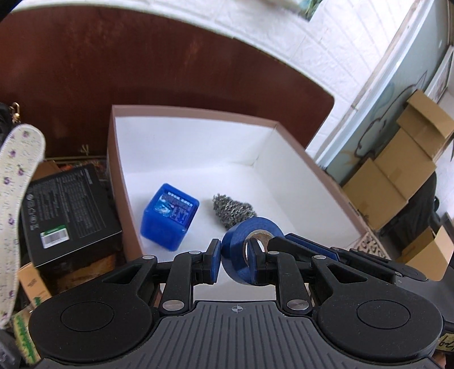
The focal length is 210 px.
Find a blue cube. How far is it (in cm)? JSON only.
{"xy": [169, 217], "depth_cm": 22.8}
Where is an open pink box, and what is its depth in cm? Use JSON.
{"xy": [284, 148], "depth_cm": 39.2}
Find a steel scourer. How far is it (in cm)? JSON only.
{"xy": [231, 211], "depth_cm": 31.2}
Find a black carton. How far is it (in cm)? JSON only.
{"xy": [71, 210], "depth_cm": 16.3}
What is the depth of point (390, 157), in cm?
95.5
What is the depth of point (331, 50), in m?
0.393
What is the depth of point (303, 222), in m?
0.377
